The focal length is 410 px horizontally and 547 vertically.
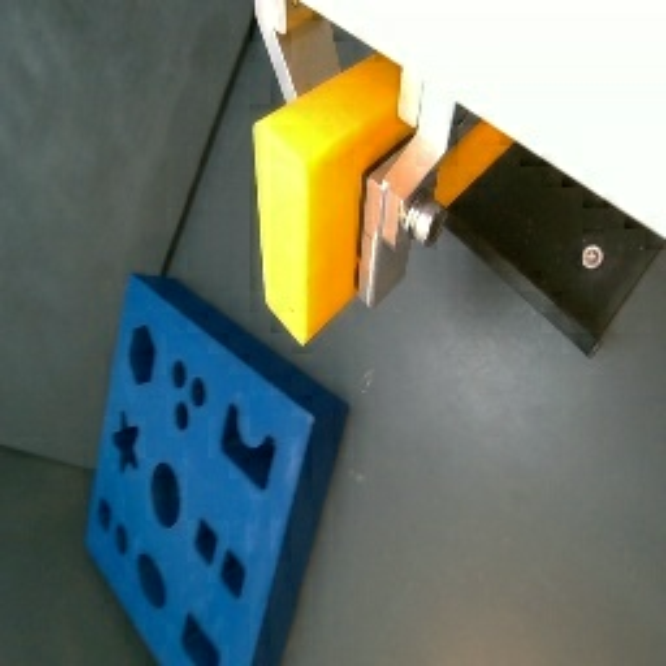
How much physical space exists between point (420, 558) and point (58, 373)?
0.409 metres

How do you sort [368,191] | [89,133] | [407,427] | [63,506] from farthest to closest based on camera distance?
[63,506], [89,133], [407,427], [368,191]

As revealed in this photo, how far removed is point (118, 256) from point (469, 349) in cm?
34.6

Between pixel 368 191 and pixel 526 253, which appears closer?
pixel 368 191

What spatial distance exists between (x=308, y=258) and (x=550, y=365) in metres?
0.187

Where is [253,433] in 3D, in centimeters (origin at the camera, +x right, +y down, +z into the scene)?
(-5.2, 5.4, 29.9)

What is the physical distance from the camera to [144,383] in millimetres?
373

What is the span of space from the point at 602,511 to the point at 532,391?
0.197 feet

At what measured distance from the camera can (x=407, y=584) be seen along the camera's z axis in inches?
11.32

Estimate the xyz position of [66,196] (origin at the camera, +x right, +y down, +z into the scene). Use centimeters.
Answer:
(-24.6, -10.0, 38.4)

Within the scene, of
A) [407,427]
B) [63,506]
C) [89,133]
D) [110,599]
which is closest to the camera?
[407,427]

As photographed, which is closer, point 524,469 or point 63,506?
point 524,469

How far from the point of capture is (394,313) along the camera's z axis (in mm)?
292

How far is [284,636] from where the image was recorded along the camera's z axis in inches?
13.39

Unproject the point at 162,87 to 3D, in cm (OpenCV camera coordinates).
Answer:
(-14.6, -16.7, 36.2)

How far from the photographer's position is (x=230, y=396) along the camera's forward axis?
311 millimetres

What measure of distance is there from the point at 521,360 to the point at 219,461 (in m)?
0.223

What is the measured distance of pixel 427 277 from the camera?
0.914 feet

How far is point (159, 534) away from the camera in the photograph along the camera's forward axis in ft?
1.183

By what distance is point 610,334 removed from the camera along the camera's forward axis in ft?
0.730

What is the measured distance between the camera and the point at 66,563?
1.420ft

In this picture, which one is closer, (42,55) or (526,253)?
(526,253)

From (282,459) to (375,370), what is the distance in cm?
8.3
